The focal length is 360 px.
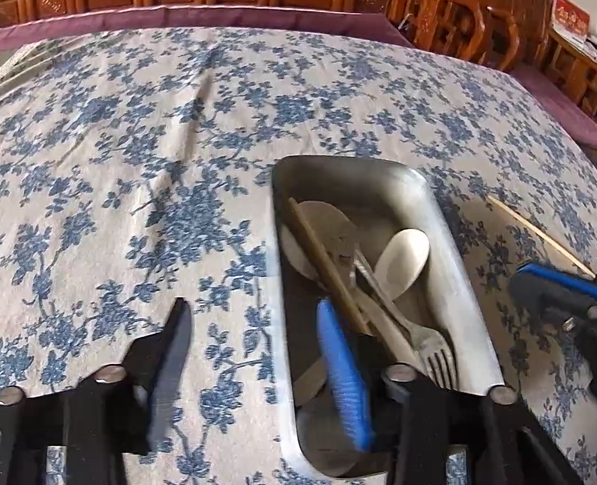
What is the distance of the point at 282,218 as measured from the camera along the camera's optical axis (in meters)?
0.236

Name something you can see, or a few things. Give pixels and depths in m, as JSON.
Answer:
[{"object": "metal fork", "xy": [438, 353], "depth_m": 0.207}, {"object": "chopstick", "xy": [323, 255], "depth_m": 0.225}, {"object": "metal tray", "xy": [458, 264], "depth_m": 0.216}, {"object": "tablecloth", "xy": [85, 172], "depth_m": 0.278}]

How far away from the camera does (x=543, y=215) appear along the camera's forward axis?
1.163 feet

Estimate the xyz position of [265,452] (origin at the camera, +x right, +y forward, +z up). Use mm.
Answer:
(-16, 177, -120)

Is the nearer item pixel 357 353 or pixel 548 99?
pixel 357 353

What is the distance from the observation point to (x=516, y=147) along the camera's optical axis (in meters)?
0.444

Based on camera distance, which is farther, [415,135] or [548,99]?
[548,99]

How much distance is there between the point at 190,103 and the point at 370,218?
0.778 feet

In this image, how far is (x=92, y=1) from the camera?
870 millimetres

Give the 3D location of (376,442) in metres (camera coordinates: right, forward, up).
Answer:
(0.018, 0.068, -0.044)

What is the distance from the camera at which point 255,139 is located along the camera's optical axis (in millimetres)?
342

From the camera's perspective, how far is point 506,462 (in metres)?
0.050

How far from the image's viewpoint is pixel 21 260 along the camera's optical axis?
0.214 meters

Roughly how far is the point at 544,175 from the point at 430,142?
0.200 meters

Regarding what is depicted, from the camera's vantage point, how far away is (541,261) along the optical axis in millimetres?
307

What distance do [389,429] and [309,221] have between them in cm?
18.8

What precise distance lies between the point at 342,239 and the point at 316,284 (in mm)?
37

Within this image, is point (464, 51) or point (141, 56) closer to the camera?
point (141, 56)
